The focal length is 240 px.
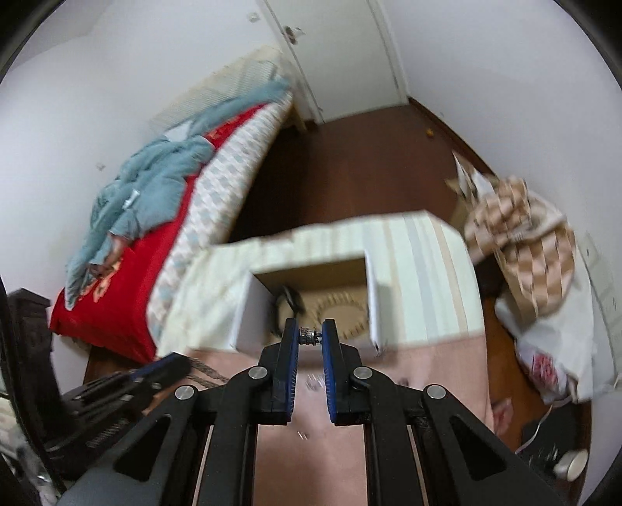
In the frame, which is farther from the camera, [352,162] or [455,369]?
[352,162]

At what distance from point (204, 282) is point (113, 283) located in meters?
0.410

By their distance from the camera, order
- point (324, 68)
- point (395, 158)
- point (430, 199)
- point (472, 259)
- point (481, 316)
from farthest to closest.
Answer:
point (324, 68), point (395, 158), point (430, 199), point (472, 259), point (481, 316)

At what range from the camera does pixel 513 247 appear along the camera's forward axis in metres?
0.521

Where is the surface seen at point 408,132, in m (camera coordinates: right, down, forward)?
(0.716, -0.946, 1.429)

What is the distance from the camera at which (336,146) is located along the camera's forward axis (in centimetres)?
161.8

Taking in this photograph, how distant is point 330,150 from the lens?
1606 mm

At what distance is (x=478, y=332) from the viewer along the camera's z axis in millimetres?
242

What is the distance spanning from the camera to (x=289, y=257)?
43.4 centimetres

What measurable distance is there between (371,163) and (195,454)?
1.511 meters

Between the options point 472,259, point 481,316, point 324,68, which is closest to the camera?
point 481,316

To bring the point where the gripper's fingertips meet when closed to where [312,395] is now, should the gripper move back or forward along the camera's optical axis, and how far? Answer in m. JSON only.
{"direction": "forward", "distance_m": 0.151}

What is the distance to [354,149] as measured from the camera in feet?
4.935

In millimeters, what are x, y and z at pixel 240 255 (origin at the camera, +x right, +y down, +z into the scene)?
(-147, -19, 498)

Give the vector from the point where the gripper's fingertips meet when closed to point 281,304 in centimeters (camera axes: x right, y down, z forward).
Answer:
(-4.6, 2.8, 25.3)

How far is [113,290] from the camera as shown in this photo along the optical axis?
0.550 m

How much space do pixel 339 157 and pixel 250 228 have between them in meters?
0.755

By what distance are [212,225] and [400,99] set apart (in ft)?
7.053

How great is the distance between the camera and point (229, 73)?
152.2cm

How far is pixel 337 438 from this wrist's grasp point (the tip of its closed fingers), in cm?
20.6

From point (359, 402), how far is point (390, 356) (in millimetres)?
235

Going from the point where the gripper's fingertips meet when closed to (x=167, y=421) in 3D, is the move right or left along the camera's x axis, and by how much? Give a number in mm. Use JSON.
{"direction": "left", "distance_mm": 45}

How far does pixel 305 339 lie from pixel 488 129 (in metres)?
1.216

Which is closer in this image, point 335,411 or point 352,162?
point 335,411

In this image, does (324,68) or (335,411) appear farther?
(324,68)

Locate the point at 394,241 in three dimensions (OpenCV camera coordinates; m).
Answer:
(0.139, -0.038, 0.374)

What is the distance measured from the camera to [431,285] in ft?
1.006
